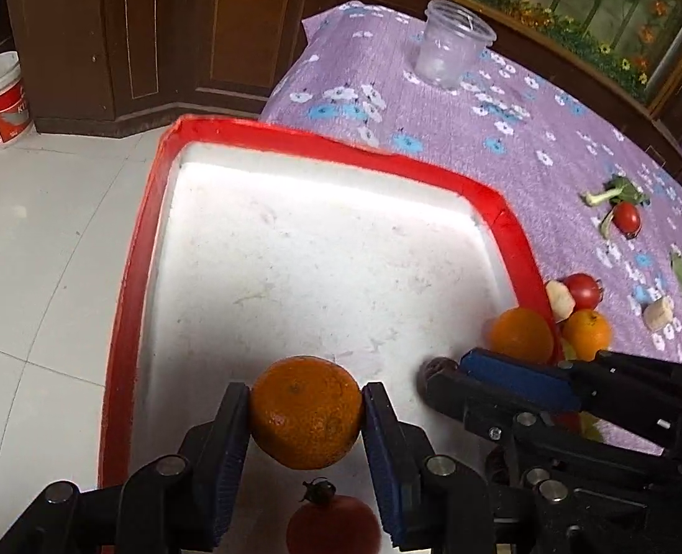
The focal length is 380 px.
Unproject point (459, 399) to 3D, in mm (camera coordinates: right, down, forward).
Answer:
(47, 47, 139)

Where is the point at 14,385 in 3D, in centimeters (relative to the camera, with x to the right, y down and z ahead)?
(-84.1, 27.5, 69.6)

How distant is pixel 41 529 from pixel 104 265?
1.106 m

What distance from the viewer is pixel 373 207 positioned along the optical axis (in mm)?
214

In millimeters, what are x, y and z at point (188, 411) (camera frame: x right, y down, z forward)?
(-56, 50, 128)

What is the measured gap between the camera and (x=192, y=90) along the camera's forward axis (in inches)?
48.89

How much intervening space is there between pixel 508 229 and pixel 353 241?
10.6 cm

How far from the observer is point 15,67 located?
875 mm

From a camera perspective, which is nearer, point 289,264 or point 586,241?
point 289,264

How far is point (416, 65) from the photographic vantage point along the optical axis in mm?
369

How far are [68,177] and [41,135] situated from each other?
0.351 m

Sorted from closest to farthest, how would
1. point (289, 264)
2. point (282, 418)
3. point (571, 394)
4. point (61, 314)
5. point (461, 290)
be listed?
point (282, 418) < point (571, 394) < point (289, 264) < point (461, 290) < point (61, 314)

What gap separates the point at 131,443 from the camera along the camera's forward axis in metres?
0.106

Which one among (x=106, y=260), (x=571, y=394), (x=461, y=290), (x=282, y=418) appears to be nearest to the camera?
(x=282, y=418)

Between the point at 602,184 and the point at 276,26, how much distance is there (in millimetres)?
1072

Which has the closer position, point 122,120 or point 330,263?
point 330,263

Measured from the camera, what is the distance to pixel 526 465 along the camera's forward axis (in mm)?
94

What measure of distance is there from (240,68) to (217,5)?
25.7cm

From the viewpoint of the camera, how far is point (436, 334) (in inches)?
7.29

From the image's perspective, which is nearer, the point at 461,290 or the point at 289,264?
the point at 289,264

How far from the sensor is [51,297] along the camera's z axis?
0.852m

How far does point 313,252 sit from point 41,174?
4.632ft

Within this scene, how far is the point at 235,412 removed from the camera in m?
0.097
